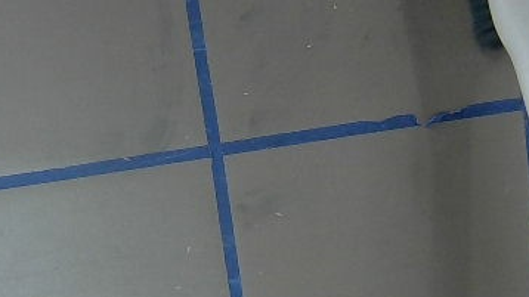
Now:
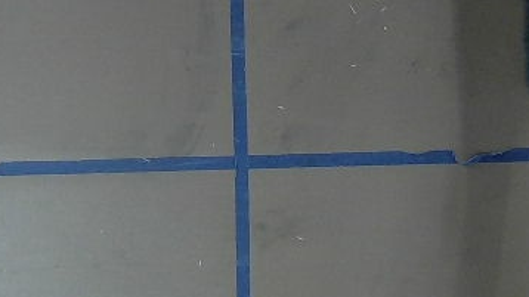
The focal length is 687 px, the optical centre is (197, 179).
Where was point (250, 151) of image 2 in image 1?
[222, 138]
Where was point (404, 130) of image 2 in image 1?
[364, 101]
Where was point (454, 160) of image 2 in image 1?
[415, 123]
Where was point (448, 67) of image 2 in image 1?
[399, 36]
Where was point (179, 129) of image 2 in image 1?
[153, 126]
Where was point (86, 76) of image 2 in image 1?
[60, 88]
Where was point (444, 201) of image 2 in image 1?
[410, 163]
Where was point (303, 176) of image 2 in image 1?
[275, 156]
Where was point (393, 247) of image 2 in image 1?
[368, 212]
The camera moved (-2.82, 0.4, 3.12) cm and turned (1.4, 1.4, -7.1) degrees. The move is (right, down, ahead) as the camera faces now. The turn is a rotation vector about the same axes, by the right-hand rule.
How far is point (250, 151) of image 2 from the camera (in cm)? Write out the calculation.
Same point in image 1: (222, 138)
Lens distortion: small
Corrected for the turn = (222, 138) rotated by (-1.4, -1.4, 7.1) degrees = (209, 157)
Parallax in x = 209 - 250 = -41 px
Pixels from centre = 209 - 197 = 12 px
Depth = (focal length · move right - pixels from centre · move ahead) / parallax = (687 · (-2.82) - 12 · 3.12) / (-41) = (-1937.34 - 37.44) / (-41) = -1974.78 / (-41) = 48.2 cm
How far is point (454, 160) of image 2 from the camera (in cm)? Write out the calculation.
Same point in image 1: (415, 123)
Lens distortion: small
Corrected for the turn = (415, 123) rotated by (-1.4, -1.4, 7.1) degrees = (401, 166)
Parallax in x = 401 - 454 = -53 px
Pixels from centre = 401 - 197 = 204 px
Depth = (focal length · move right - pixels from centre · move ahead) / parallax = (687 · (-2.82) - 204 · 3.12) / (-53) = (-1937.34 - 636.48) / (-53) = -2573.82 / (-53) = 48.6 cm
